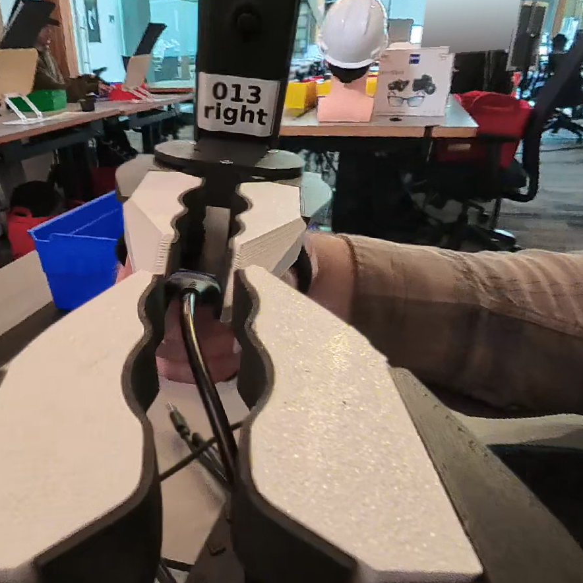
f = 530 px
- When you look at this photo, can you tell me which of the two, the spot at 429,308 or the spot at 132,244, is positioned farther away from the camera that took it? Use a full sentence.
- Comparing the spot at 132,244 and the spot at 429,308, the more distant object is the spot at 429,308.
- Which is closer to where the photo was taken from, the spot at 191,570 or the spot at 2,341? Use a full sentence.
- The nearer to the camera, of the spot at 191,570 and the spot at 2,341, is the spot at 191,570.
- Depth estimate for the blue bin @ 80,256, please. (in centimeters) Use a full sentence.
- From the viewpoint of this photo, the blue bin @ 80,256 is 56.1 centimetres away.
- Depth comparison between the spot at 546,397 and the spot at 261,547: which is farther? Use a full sentence.
- Of the spot at 546,397 and the spot at 261,547, the more distant from the viewpoint is the spot at 546,397.
- I'd like the distance from the camera to the spot at 41,570. (in centimeters) Use a full sentence.
- The camera is separated from the spot at 41,570 by 5.7 centimetres.
- Q: distance between the blue bin @ 80,256 and the spot at 41,570 (centimeters)? Use a full sentence.
- The straight-line distance between the blue bin @ 80,256 and the spot at 41,570 is 54.9 centimetres.
- How far does the spot at 191,570 sit from the spot at 2,341 (centimeters)? Use a full sentence.
- The estimated distance from the spot at 191,570 to the spot at 2,341 is 38.4 centimetres.
